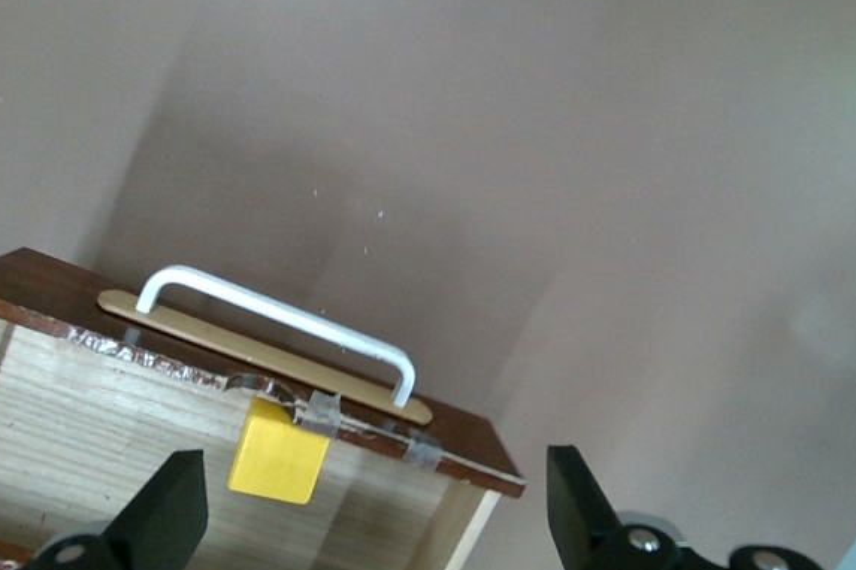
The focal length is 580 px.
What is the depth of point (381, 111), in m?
0.453
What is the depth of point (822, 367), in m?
0.570
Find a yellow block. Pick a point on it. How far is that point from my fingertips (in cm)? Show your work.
Where the fingertips would meet: at (378, 458), depth ≈ 16.4 cm
Yellow block: at (278, 463), depth ≈ 32.9 cm
Forward = object depth - fingertip depth = 32.9 - 16.4 = 16.5 cm
Right of the fingertips ≈ -6.8 cm
Down from the fingertips ≈ 6.3 cm
Distance = sqrt(forward^2 + right^2 + down^2) = sqrt(16.5^2 + (-6.8)^2 + 6.3^2) = 18.9 cm
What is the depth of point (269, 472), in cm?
32.9
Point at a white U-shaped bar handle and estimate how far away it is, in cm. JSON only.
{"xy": [188, 276], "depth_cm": 31.8}
